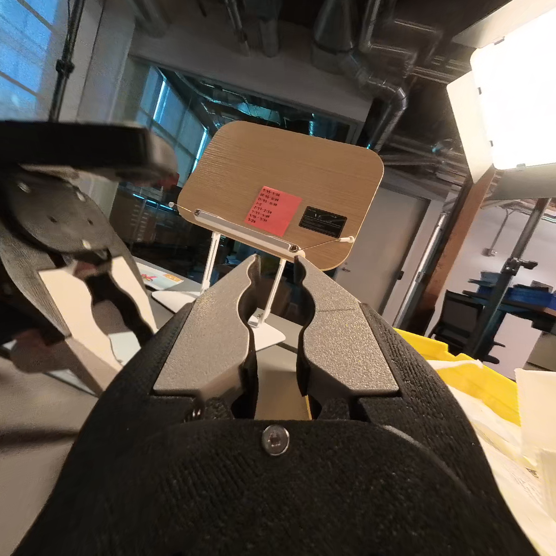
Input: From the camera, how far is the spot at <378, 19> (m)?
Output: Around 2.014 m
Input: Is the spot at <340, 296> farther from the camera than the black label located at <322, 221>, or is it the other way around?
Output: The black label located at <322, 221>
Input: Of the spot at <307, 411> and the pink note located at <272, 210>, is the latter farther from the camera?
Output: Yep
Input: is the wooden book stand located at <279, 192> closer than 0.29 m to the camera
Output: Nope
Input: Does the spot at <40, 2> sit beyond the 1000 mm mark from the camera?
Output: Yep
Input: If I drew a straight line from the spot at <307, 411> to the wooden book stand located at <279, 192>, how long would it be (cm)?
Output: Around 33.8 cm
